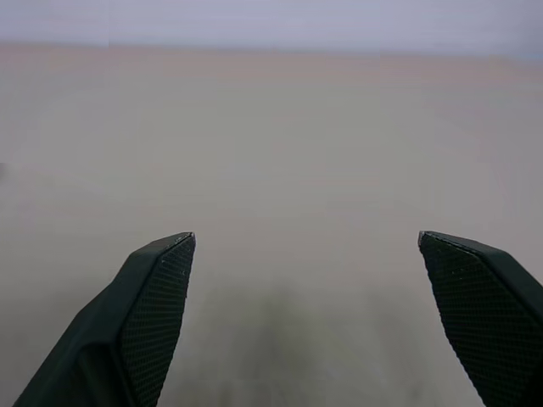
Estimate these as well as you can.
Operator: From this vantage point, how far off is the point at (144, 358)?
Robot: Roughly 6.6 cm
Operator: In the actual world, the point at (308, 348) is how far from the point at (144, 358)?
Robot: Roughly 6.4 cm
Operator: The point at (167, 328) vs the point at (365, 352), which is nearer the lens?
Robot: The point at (167, 328)
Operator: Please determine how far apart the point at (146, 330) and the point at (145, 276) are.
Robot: Roughly 1.1 cm
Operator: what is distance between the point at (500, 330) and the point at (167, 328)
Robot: Roughly 7.2 cm
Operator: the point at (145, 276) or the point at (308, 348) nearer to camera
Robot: The point at (145, 276)
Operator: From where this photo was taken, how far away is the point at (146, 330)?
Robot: Roughly 6.7 cm
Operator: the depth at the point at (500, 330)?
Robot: Roughly 6.8 cm
